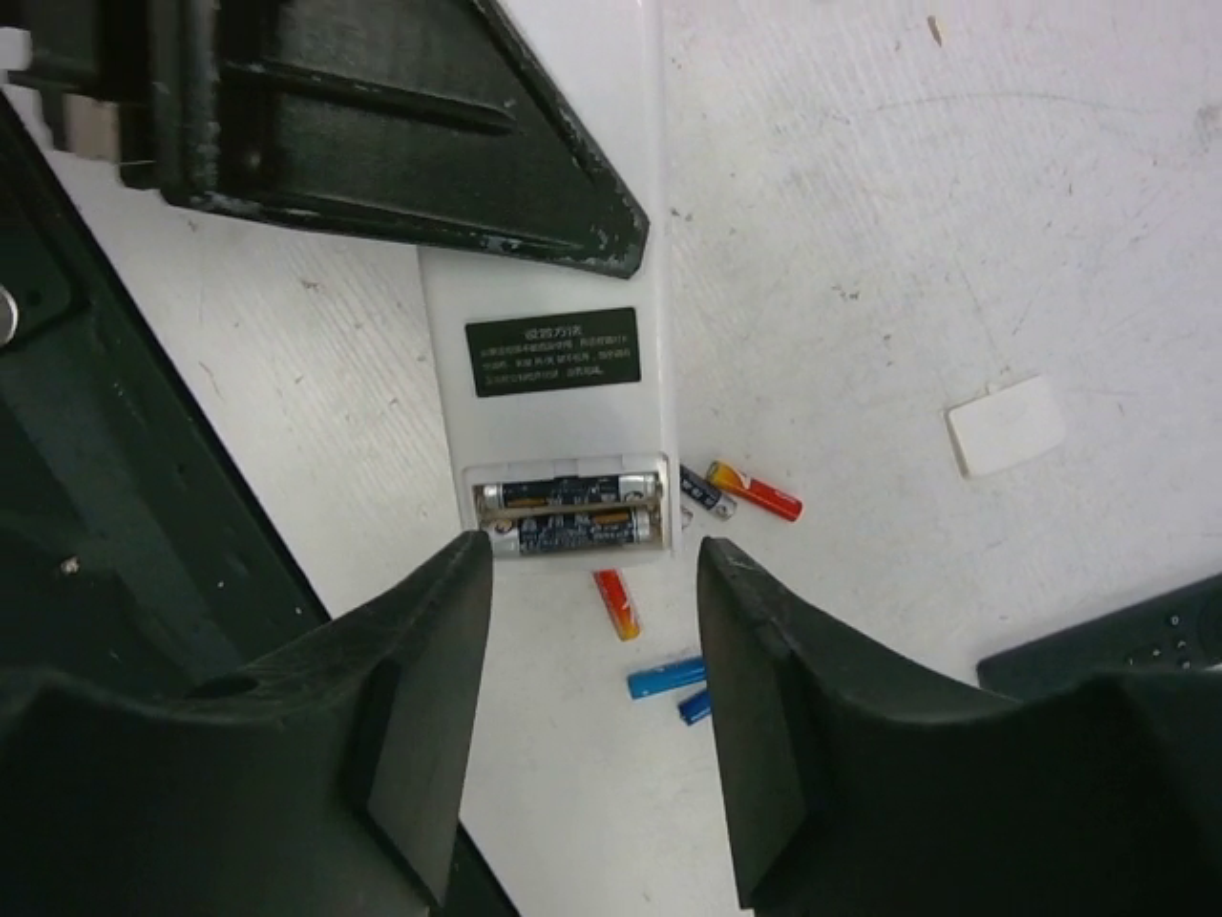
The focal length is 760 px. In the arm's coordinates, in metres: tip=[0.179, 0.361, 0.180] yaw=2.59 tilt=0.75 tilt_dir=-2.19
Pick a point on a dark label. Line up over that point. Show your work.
Dark label: at (579, 348)
Spot straight below the gripper: (585, 517)
Gap right in the picture ≈ -0.002 m
Gap up in the picture ≈ 0.040 m
Picture right, in the arm's axes = (cos(yaw), sin(yaw)) = (cos(2.59), sin(2.59)) = (-0.852, 0.524)
Picture up, in the arm's axes = (-sin(yaw), cos(yaw)) = (-0.524, -0.852)
Move = gap right * picture right + gap up * picture up = -0.002 * (-0.852, 0.524) + 0.040 * (-0.524, -0.852) = (-0.019, -0.035) m
Target = tip + move = (0.179, 0.361) + (-0.019, -0.035) = (0.160, 0.326) m
Distance to move = sqrt((-0.019)^2 + (-0.035)^2) = 0.040 m
Lined up before moving (within 0.02 m)? 0.040 >= 0.02, so no
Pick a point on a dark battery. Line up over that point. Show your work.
Dark battery: at (697, 488)
Spot straight below the gripper: (585, 517)
Gap right in the picture ≈ 0.054 m
Gap up in the picture ≈ -0.015 m (measured in the arm's xy plane; from this camera angle, the point appears above the landing spot)
Picture right, in the arm's axes = (cos(yaw), sin(yaw)) = (cos(2.59), sin(2.59)) = (-0.852, 0.524)
Picture up, in the arm's axes = (-sin(yaw), cos(yaw)) = (-0.524, -0.852)
Move = gap right * picture right + gap up * picture up = 0.054 * (-0.852, 0.524) + (-0.015) * (-0.524, -0.852) = (-0.038, 0.041) m
Target = tip + move = (0.179, 0.361) + (-0.038, 0.041) = (0.141, 0.402) m
Distance to move = sqrt((-0.038)^2 + 0.041^2) = 0.056 m
Lined up before moving (within 0.02 m)? 0.056 >= 0.02, so no
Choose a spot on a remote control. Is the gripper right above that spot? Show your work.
Remote control: at (1169, 631)
Spot straight below the gripper: (585, 517)
Gap right in the picture ≈ 0.274 m
Gap up in the picture ≈ -0.081 m
Picture right, in the arm's axes = (cos(yaw), sin(yaw)) = (cos(2.59), sin(2.59)) = (-0.852, 0.524)
Picture up, in the arm's axes = (-sin(yaw), cos(yaw)) = (-0.524, -0.852)
Move = gap right * picture right + gap up * picture up = 0.274 * (-0.852, 0.524) + (-0.081) * (-0.524, -0.852) = (-0.191, 0.213) m
Target = tip + move = (0.179, 0.361) + (-0.191, 0.213) = (-0.012, 0.574) m
Distance to move = sqrt((-0.191)^2 + 0.213^2) = 0.286 m
Lined up (within 0.02 m)? 0.286 >= 0.02, so no
